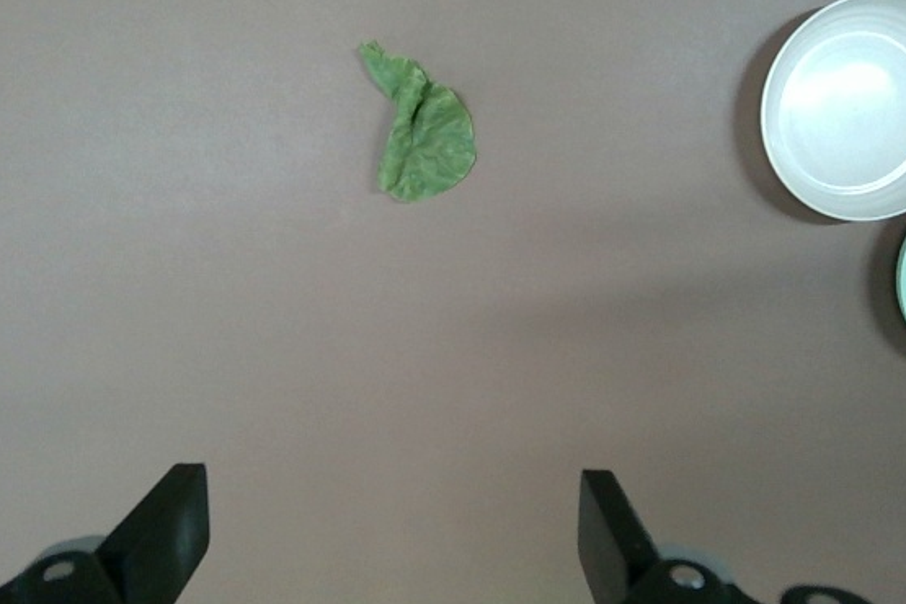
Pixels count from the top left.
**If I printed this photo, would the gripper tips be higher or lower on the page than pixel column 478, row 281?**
lower

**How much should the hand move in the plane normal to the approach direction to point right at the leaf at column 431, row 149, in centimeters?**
right 0.7 centimeters and up 12.8 centimeters

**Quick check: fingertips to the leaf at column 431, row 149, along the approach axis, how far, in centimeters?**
~42.5 centimeters

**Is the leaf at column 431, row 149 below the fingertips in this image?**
no

